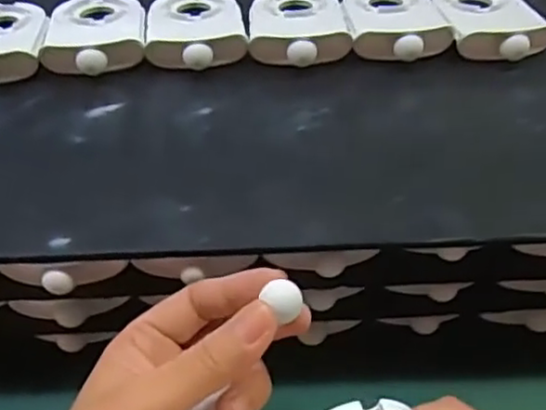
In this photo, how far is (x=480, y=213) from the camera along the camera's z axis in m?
0.306

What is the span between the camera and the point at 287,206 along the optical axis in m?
0.309

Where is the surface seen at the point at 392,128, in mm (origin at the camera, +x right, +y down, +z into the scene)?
(62, -40, 343)

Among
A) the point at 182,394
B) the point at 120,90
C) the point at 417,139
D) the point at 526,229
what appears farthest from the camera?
the point at 120,90

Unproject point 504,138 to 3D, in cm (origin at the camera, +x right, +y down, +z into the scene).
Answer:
(12.0, -3.5, 34.1)

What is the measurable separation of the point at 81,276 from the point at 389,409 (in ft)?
0.491

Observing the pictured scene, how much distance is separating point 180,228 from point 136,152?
0.196 ft

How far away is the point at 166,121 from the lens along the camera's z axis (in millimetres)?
354

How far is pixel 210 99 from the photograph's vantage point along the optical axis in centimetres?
36.8

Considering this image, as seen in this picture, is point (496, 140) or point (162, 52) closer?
point (496, 140)

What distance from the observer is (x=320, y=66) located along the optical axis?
385 mm

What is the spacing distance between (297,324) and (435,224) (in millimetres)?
85

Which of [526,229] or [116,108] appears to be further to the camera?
[116,108]

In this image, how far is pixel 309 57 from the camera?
37.5 centimetres

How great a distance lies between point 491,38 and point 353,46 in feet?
0.262

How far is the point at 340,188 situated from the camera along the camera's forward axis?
0.315 meters

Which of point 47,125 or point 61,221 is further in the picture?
point 47,125

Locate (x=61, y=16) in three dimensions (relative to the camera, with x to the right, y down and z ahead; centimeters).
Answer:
(-13.3, -11.8, 41.6)

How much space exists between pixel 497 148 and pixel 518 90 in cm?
5.4

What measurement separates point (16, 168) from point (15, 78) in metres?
0.072

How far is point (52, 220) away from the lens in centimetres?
30.7

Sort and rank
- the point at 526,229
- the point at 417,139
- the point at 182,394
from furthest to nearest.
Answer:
the point at 417,139
the point at 526,229
the point at 182,394

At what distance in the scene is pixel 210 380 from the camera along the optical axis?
23.6cm
